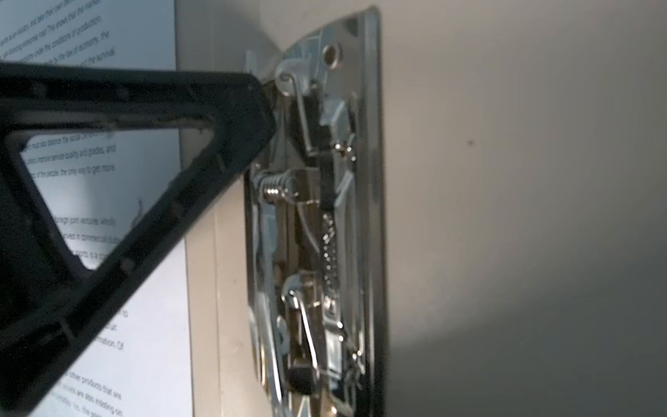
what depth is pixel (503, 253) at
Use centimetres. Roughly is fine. The depth is 7 centimetres.
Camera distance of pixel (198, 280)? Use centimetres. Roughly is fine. Somewhere near 12 centimetres.
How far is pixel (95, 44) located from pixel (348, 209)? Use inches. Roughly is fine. Close to 5 inches.
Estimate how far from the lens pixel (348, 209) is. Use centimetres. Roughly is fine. It's 9 centimetres away.
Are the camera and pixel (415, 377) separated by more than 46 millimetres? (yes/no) yes
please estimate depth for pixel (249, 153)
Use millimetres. I'd say 88 millimetres.
